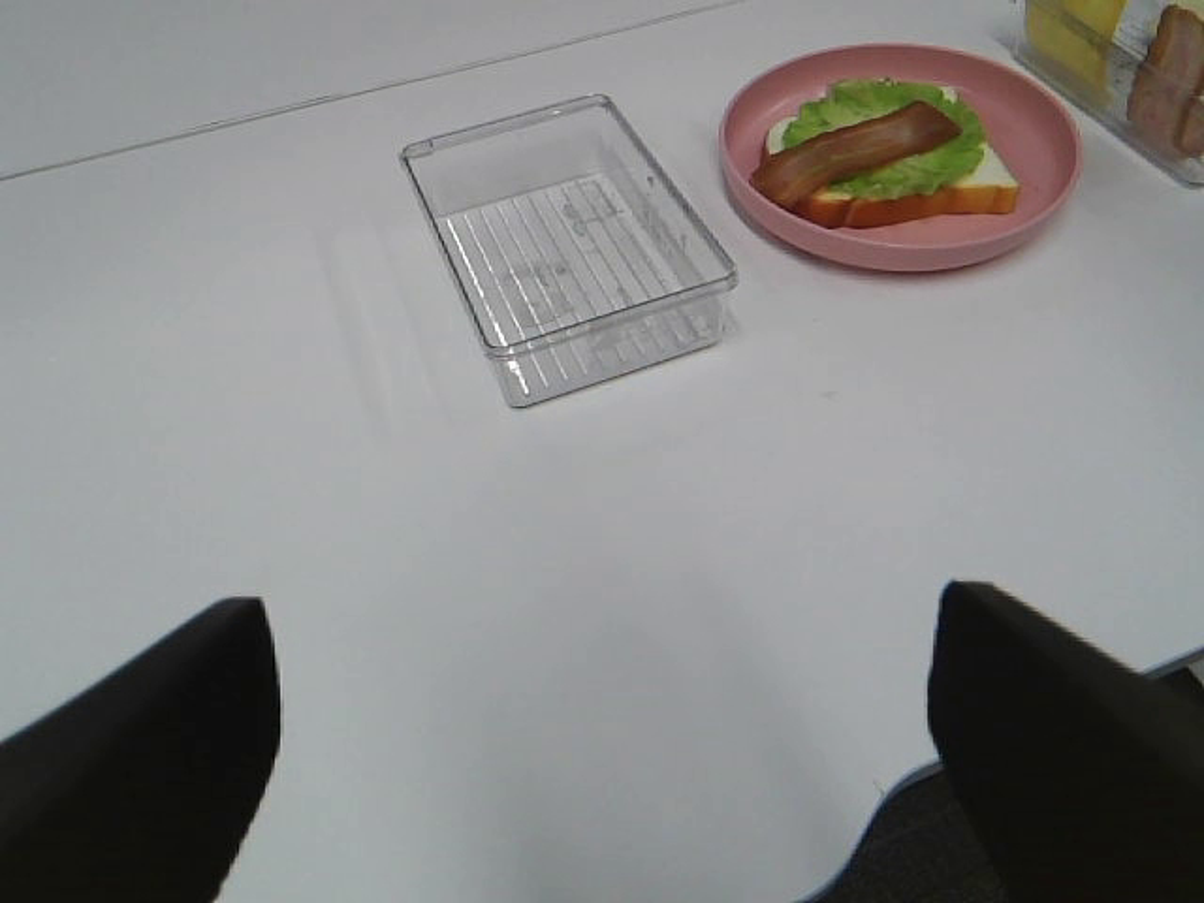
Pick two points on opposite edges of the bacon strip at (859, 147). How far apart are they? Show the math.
Physical size ≈ 12.2 cm
Endpoints: (758, 190), (941, 114)
Apparent size = √((941 − 758)² + (190 − 114)²) = 198 px
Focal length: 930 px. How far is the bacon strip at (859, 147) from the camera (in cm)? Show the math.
Distance from the camera = focal length × physical size / apparent size = 930 × 12.2 / 198 = 57.3 cm
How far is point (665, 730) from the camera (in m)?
0.36
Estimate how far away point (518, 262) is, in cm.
55.4
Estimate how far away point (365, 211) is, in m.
0.59
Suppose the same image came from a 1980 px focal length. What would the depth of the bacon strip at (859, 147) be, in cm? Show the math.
Distance from the camera = focal length × physical size / apparent size = 1980 × 12.2 / 198 = 122.0 cm
